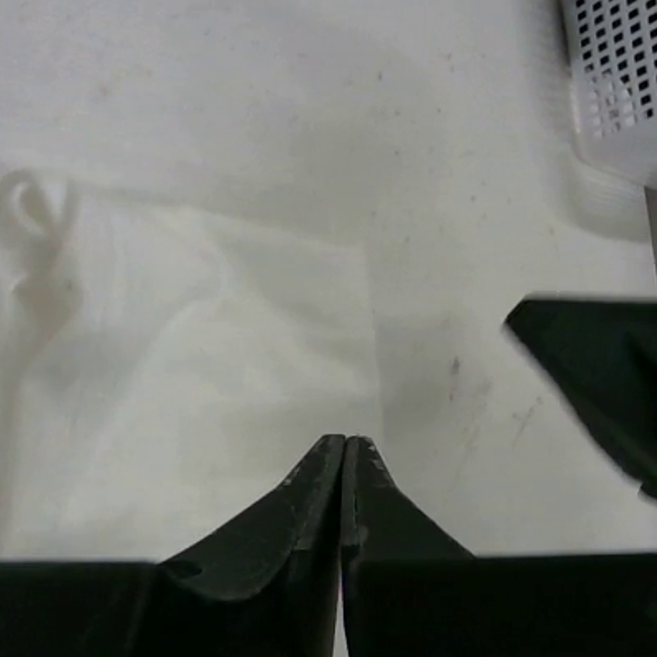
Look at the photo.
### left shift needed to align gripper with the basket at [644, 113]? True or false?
False

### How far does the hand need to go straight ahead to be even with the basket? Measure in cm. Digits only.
36.3

